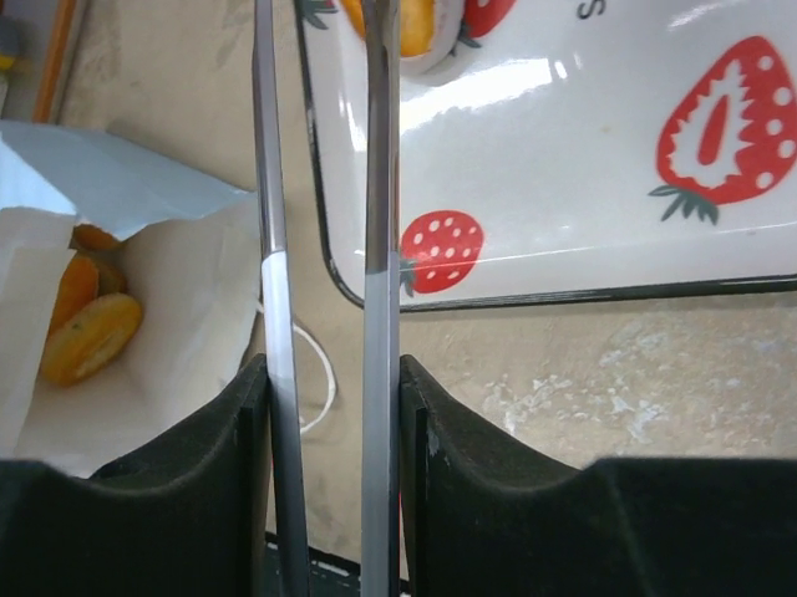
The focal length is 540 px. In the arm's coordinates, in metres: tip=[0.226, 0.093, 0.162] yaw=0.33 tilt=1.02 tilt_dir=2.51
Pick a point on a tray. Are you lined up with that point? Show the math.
Tray: at (629, 129)
Going straight down, the gripper lands at: (553, 310)
Offset right in the image ~ 0.031 m
Offset up in the image ~ 0.080 m
Image right, in the arm's axes = (cos(yaw), sin(yaw)) = (cos(0.33), sin(0.33)) = (0.946, 0.324)
Image up, in the arm's axes = (-sin(yaw), cos(yaw)) = (-0.324, 0.946)
Move = offset right * image right + offset up * image up = 0.031 * (0.946, 0.324) + 0.080 * (-0.324, 0.946) = (0.003, 0.086) m
New position = tip + move = (0.226, 0.093) + (0.003, 0.086) = (0.229, 0.179) m
Distance to move = sqrt(0.003**2 + 0.086**2) = 0.086 m
Lined up (within 0.02 m)? 0.086 >= 0.02, so no
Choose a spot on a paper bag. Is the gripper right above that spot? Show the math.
Paper bag: at (61, 177)
Going straight down, the gripper lands at: (553, 310)
Offset right in the image ~ -0.307 m
Offset up in the image ~ 0.080 m
Image right, in the arm's axes = (cos(yaw), sin(yaw)) = (cos(0.33), sin(0.33)) = (0.946, 0.324)
Image up, in the arm's axes = (-sin(yaw), cos(yaw)) = (-0.324, 0.946)
Move = offset right * image right + offset up * image up = -0.307 * (0.946, 0.324) + 0.080 * (-0.324, 0.946) = (-0.316, -0.024) m
New position = tip + move = (0.226, 0.093) + (-0.316, -0.024) = (-0.090, 0.069) m
Distance to move = sqrt((-0.316)**2 + (-0.024)**2) = 0.317 m
Lined up (within 0.02 m)? 0.317 >= 0.02, so no
